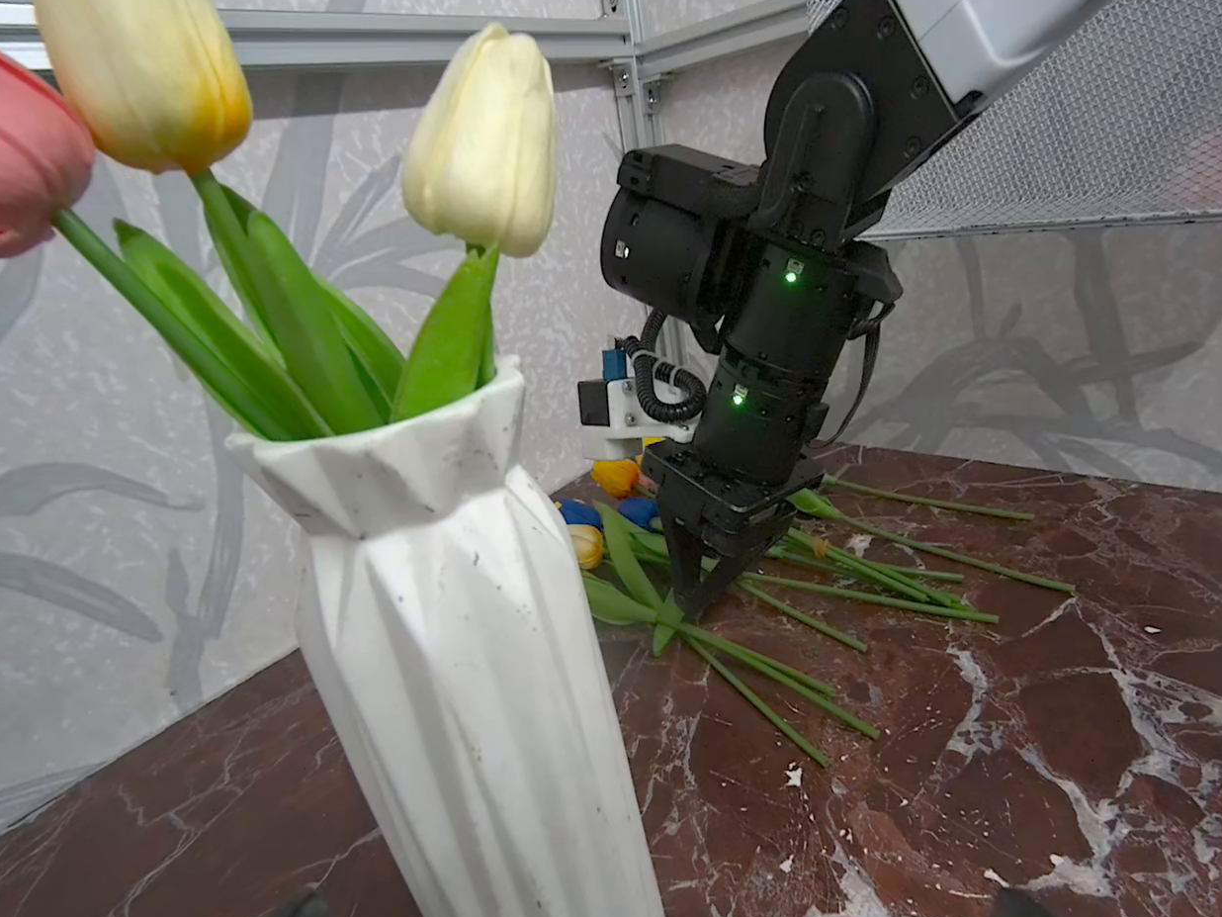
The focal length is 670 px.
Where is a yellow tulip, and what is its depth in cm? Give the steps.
Location: (142, 61)
Edges: (59, 85), (224, 26)
Apparent span = sqrt((224 - 59)^2 + (85 - 26)^2) = 175 px
Actual span: about 3.3 cm
Distance from the camera = focal length * actual span / apparent span = 670 * 3.3 / 175 = 12.6 cm
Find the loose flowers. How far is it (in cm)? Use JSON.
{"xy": [862, 585], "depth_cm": 49.1}
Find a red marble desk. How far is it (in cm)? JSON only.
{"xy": [1201, 781], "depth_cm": 31.7}
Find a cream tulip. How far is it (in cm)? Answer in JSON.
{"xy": [482, 133], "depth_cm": 13.7}
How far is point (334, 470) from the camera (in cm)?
14.4
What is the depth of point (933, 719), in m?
0.375
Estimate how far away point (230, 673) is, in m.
0.540
